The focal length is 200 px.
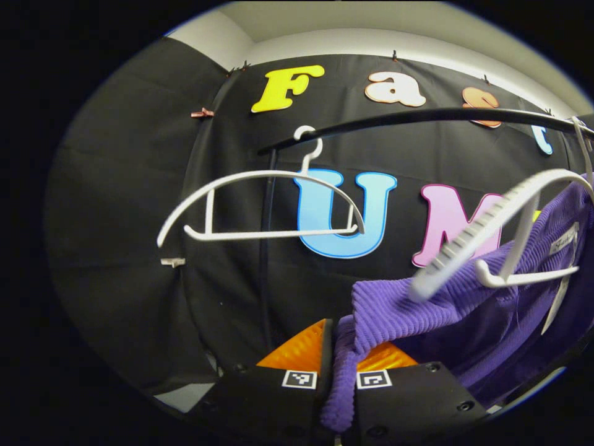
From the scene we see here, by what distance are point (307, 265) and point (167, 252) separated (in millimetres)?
553

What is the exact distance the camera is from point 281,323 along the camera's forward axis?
2.171 feet

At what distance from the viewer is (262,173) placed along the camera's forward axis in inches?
9.69

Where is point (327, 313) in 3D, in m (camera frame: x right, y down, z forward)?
(0.088, 0.345, 0.595)

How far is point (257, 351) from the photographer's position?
2.349 feet

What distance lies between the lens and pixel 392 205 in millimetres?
531

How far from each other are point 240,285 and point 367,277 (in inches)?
19.15

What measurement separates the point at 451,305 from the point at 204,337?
1.05 metres

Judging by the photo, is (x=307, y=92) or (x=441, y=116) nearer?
(x=441, y=116)

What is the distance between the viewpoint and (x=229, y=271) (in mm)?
746

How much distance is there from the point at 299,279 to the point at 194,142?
2.694ft

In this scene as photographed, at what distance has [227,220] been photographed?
749mm

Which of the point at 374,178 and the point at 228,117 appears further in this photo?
the point at 228,117

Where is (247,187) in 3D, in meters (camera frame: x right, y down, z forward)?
(-0.190, -0.149, 0.717)

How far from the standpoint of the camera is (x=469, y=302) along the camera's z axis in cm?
8.4

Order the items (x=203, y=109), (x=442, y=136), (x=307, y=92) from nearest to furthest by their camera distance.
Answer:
(x=442, y=136) → (x=307, y=92) → (x=203, y=109)

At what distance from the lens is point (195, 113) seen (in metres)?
0.72

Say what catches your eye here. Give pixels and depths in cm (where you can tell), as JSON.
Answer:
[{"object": "white hanger", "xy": [521, 235]}, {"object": "black rail", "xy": [435, 114], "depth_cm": 13.7}]
